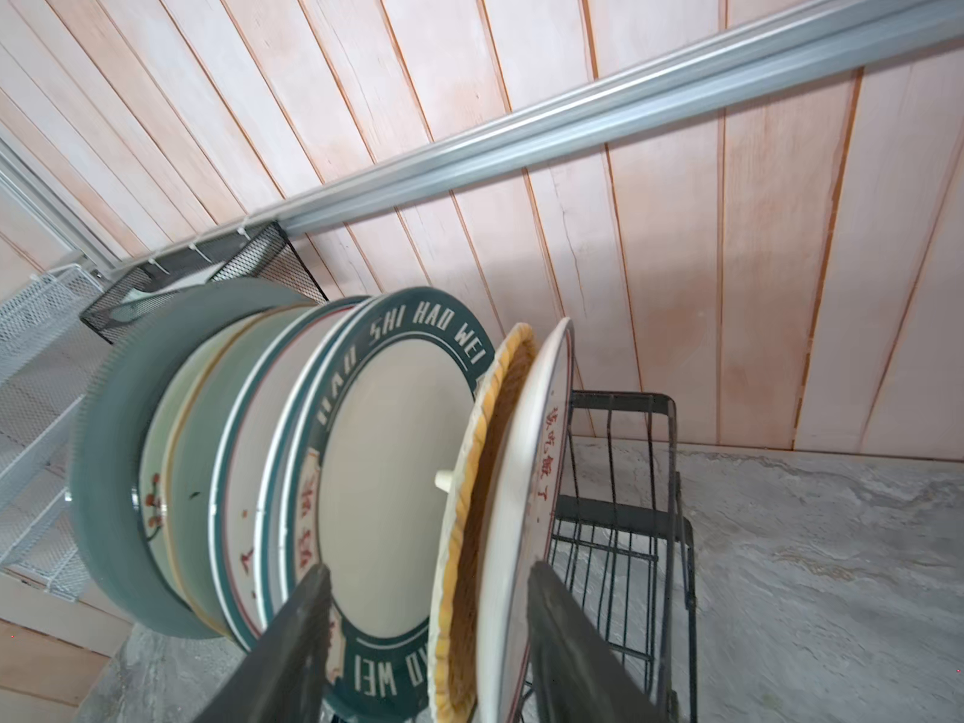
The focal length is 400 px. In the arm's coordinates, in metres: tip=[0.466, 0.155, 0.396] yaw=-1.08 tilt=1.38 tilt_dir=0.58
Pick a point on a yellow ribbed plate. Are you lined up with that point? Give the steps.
Yellow ribbed plate: pixel (472, 500)
Spot straight below the gripper: (498, 662)
Error right in the image ≈ 0.004 m
Error up in the image ≈ 0.040 m
Image right, in the arm's axes = (cos(yaw), sin(yaw)) = (cos(-1.08), sin(-1.08)) = (0.471, -0.882)
Image up, in the arm's axes = (-sin(yaw), cos(yaw)) = (0.882, 0.471)
Move = error right * image right + error up * image up = 0.004 * (0.471, -0.882) + 0.040 * (0.882, 0.471) = (0.037, 0.015) m
Goal = tip + move = (0.466, 0.155) + (0.037, 0.015) = (0.503, 0.170) m
Length of the move = sqrt(0.037^2 + 0.015^2) = 0.040 m
Lined up (within 0.02 m)? 0.040 >= 0.02, so no
